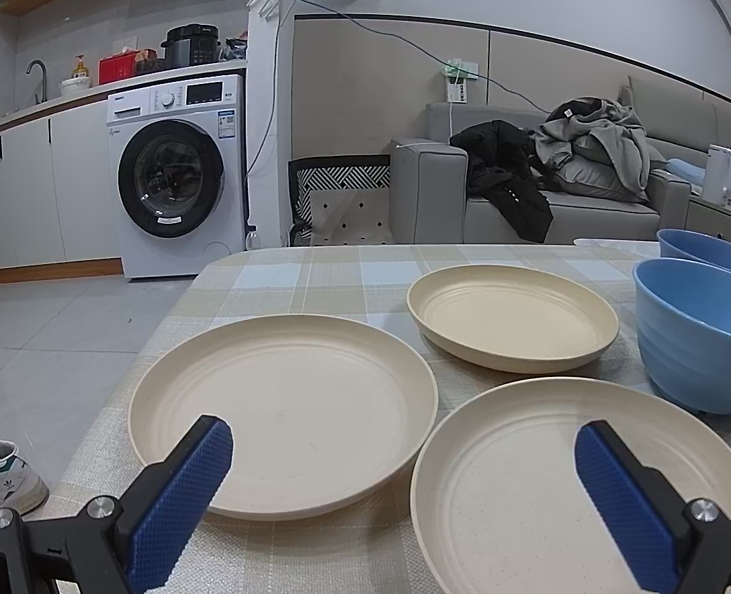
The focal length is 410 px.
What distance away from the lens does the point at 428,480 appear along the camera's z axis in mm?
235

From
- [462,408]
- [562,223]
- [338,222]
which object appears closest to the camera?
[462,408]

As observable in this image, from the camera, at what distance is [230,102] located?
1896 mm

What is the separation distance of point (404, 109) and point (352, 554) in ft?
7.805

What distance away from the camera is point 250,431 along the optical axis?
1.000ft

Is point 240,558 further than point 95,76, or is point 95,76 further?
point 95,76

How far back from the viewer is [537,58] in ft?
7.031

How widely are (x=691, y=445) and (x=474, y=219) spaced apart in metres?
1.849

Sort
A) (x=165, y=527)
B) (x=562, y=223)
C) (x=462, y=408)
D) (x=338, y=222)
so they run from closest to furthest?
1. (x=165, y=527)
2. (x=462, y=408)
3. (x=562, y=223)
4. (x=338, y=222)

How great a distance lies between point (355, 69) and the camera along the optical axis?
212.7 cm

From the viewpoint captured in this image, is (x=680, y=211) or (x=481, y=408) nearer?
(x=481, y=408)

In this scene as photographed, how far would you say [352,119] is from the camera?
223.4cm

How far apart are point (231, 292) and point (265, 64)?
5.494 ft

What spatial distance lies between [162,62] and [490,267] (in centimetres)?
260.1

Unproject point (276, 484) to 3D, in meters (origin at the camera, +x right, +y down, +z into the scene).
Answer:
(-0.062, 0.125, 0.253)

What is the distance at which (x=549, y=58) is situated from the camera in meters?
2.146

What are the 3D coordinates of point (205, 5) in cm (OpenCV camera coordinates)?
(-107.0, -186.1, 200.4)

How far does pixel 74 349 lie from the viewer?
155.4cm

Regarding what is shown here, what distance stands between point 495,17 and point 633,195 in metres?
1.433

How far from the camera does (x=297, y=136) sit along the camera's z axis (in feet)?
7.415

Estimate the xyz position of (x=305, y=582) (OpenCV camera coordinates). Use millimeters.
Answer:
(-37, 155, 184)

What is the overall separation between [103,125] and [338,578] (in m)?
2.618
